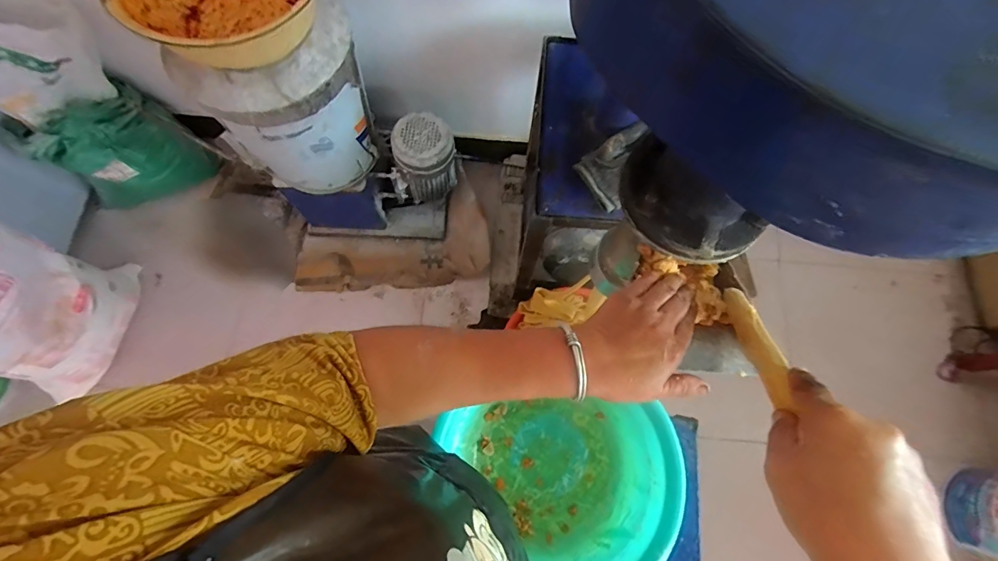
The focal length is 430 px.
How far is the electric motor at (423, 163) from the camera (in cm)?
129.1
